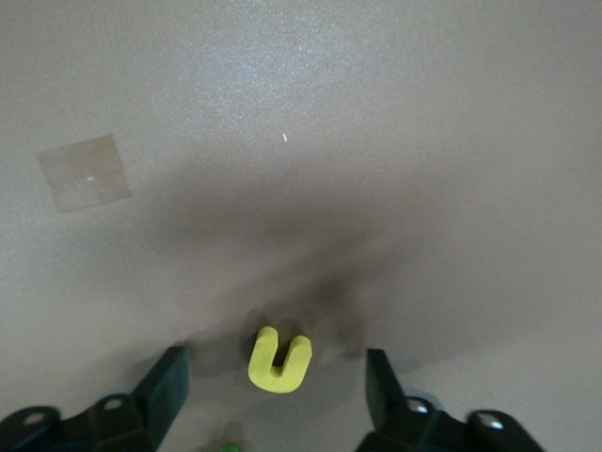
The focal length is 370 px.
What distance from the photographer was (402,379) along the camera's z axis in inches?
6.27

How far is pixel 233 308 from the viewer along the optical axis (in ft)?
0.494

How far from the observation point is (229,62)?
13.0 cm

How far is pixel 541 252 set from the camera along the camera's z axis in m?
0.148

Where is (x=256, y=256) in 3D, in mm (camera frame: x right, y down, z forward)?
(-19, 12, 146)

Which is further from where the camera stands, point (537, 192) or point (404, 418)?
point (537, 192)

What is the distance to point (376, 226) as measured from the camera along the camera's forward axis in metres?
0.144

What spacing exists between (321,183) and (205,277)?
0.197ft

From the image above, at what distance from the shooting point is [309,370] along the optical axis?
15.8cm

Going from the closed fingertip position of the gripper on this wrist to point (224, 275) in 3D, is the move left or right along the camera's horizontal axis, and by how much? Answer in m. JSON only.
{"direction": "left", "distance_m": 0.021}

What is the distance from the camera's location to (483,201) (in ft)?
0.468

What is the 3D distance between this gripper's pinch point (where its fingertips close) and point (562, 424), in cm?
13.3

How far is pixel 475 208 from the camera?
0.470 feet

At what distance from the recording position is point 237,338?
15.4cm

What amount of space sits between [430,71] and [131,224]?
5.01 inches

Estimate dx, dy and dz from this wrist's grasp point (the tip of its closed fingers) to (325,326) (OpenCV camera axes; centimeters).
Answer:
(2.0, -1.8, -1.1)

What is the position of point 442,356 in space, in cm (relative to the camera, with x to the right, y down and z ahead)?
(6.0, 5.6, 15.7)

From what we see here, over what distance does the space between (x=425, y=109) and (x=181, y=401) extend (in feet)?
0.489

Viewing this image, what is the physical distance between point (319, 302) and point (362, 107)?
0.079m

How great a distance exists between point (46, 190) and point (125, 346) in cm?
7.0

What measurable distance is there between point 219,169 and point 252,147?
1.5 cm

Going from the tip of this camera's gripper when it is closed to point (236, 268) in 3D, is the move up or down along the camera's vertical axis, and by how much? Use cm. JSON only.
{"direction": "up", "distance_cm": 4.3}

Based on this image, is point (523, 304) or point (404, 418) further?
point (523, 304)

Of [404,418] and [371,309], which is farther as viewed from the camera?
[371,309]

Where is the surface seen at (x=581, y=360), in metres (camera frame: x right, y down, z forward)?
(0.122, 0.058, 0.158)
